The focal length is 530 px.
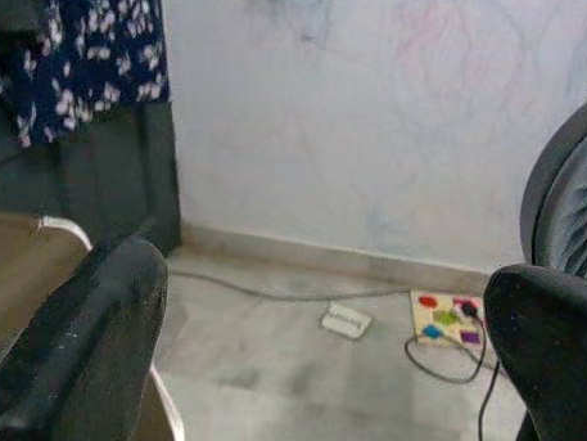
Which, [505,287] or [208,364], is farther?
[208,364]

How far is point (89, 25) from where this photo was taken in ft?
2.995

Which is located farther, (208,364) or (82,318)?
(208,364)

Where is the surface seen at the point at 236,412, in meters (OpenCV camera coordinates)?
(-0.109, 0.371, 0.999)

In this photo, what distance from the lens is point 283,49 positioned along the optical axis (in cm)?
118.1

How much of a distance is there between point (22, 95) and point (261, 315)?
688mm

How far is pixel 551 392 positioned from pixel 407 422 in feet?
3.273

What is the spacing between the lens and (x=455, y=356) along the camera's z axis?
3.750 ft

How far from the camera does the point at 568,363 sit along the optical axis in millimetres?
76

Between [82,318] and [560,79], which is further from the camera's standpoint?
[560,79]

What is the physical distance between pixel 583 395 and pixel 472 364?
1148 mm

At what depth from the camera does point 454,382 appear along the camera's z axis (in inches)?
42.60

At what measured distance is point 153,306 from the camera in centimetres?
9.3

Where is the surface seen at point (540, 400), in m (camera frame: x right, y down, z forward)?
(0.041, 0.030, 0.084)

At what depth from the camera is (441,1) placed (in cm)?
107.0

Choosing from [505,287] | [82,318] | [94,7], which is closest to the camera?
[82,318]

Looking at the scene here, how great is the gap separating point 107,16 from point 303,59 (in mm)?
426

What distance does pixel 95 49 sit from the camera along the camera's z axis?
3.086ft

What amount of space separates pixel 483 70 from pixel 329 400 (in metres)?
0.755

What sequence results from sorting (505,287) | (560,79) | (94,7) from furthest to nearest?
(560,79), (94,7), (505,287)

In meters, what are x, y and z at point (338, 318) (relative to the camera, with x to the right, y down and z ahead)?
(0.106, 0.232, 1.233)

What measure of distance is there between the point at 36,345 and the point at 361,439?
99.1 cm

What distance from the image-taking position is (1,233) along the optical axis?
0.309 metres
